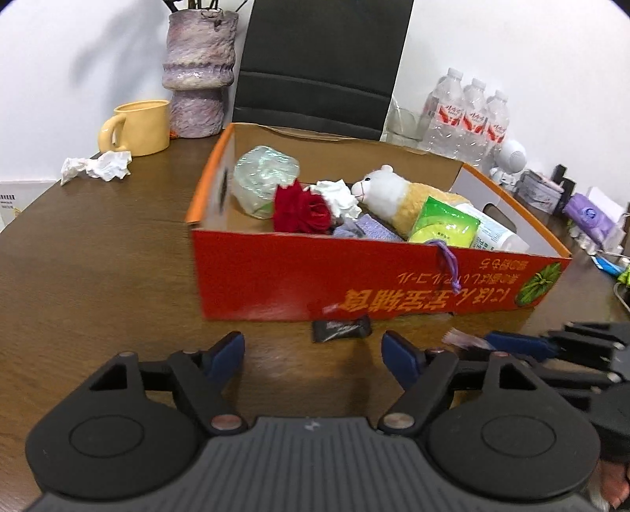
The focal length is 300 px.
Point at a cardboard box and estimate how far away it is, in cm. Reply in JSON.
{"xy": [254, 272], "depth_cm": 15.5}
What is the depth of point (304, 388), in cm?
15.5
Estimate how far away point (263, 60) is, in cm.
38.4
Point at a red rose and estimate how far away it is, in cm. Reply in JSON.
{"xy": [300, 210], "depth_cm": 21.8}
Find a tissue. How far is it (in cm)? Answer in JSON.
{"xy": [338, 196], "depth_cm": 25.0}
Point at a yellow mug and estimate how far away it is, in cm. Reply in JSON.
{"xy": [138, 125], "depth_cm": 34.5}
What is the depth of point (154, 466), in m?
0.040
